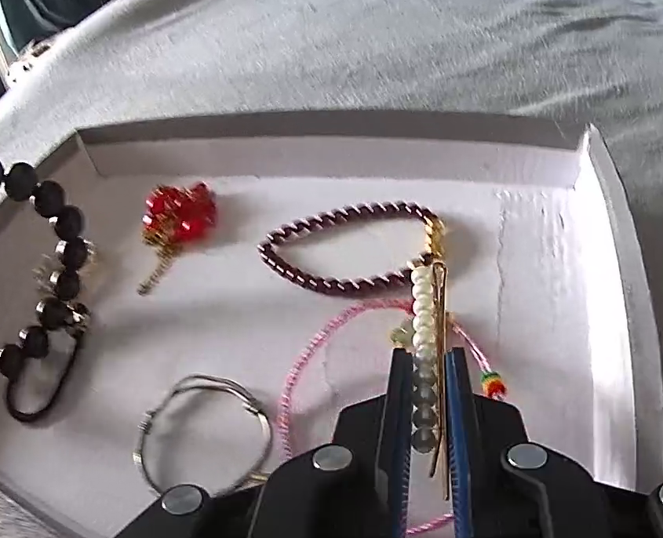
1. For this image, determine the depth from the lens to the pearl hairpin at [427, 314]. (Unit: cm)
12.7
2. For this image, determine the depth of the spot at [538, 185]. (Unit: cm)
19.6
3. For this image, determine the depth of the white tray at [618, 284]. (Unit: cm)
12.8
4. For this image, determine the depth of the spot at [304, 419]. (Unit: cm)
14.9
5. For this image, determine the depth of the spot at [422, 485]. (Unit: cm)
12.6
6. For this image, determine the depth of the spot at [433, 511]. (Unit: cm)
12.0
